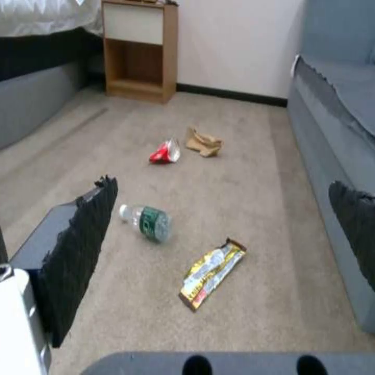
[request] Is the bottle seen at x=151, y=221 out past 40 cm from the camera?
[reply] Yes.
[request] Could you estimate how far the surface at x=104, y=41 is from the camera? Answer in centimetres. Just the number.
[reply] 158.3
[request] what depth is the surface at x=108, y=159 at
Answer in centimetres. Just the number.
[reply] 103.9
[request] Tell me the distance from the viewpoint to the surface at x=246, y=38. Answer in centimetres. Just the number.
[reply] 169.0
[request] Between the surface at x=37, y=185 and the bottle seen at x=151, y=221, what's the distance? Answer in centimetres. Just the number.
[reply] 46.5
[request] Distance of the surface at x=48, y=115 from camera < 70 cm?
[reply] No.
